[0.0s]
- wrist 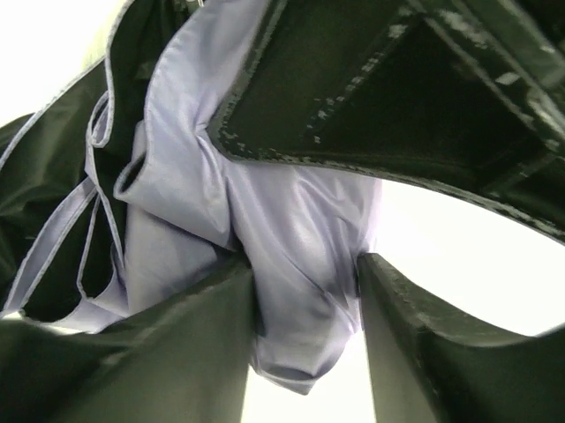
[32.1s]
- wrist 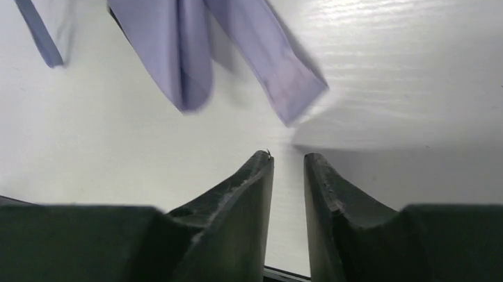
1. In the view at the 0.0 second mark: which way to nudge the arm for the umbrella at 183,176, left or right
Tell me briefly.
The umbrella at 183,176 is positioned to the gripper's left.
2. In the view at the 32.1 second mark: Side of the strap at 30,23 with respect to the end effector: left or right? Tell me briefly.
The strap at 30,23 lies to the gripper's left.
